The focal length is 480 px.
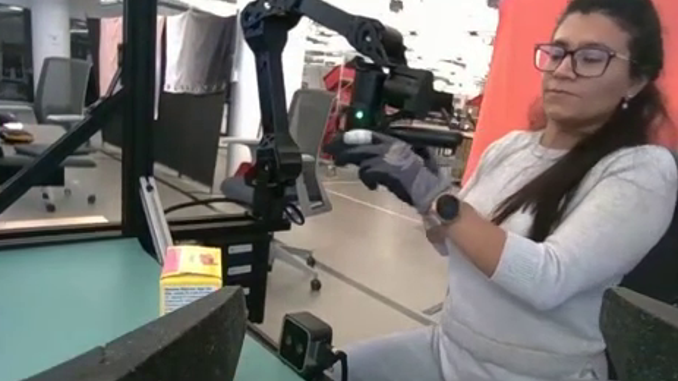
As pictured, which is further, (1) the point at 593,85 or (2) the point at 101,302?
(1) the point at 593,85

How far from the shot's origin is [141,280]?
624mm

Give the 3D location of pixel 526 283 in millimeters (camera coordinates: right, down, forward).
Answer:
(236, 117, 571)

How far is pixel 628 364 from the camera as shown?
0.290ft

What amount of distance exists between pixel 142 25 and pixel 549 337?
2.398 ft

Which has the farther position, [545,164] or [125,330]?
[545,164]

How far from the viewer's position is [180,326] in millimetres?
85

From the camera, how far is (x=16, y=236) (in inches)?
28.04

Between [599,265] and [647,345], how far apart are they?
548 millimetres

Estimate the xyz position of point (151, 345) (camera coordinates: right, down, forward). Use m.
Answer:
(-0.029, 0.024, 0.076)

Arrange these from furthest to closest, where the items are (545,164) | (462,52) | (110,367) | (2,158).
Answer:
(462,52)
(2,158)
(545,164)
(110,367)

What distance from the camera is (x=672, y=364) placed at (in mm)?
77

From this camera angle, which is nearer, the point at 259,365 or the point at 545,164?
the point at 259,365

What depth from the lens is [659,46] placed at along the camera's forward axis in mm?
613

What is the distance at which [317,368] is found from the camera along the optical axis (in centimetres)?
43.2

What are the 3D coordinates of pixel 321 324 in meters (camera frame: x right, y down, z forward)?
(-0.016, 0.126, 0.443)

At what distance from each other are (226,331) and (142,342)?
0.068 feet

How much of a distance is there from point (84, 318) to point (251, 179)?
1.605ft

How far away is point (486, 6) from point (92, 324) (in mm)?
3385

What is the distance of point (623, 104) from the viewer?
24.87 inches

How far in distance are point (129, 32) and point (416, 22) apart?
3.132m

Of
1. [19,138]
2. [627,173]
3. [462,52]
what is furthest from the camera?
[462,52]

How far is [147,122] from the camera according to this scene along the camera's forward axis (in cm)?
75.9
